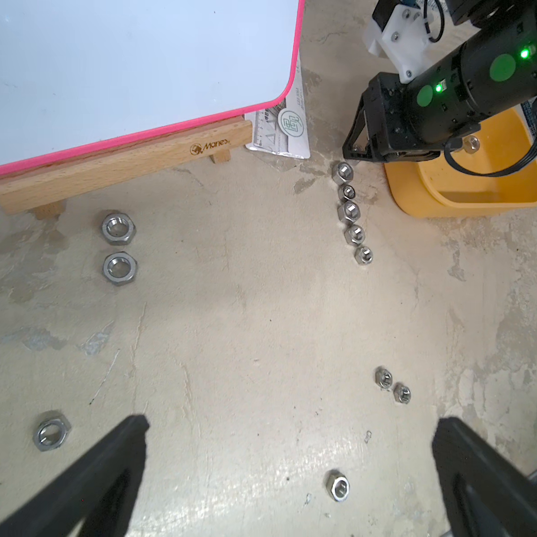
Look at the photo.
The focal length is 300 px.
**Question:** Q: fingertip offset to the wooden stand seen at (36,191) in gripper frame?
**Answer:** left 17.0 cm, up 3.8 cm, forward 13.1 cm

